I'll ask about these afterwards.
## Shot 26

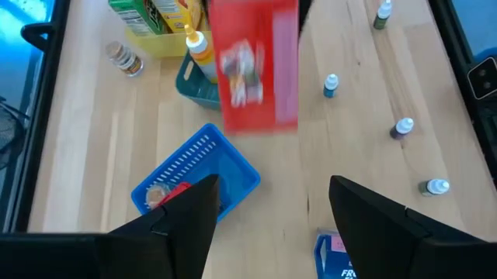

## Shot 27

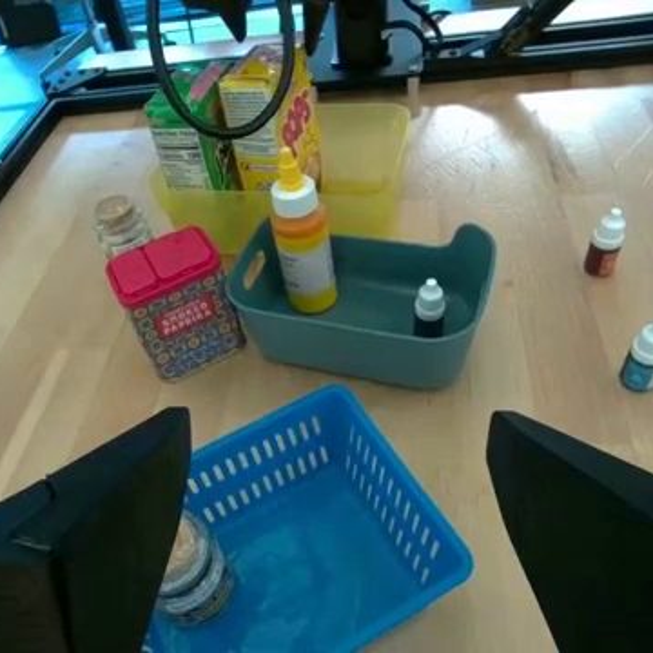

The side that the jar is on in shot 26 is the left.
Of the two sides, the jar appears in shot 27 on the left.
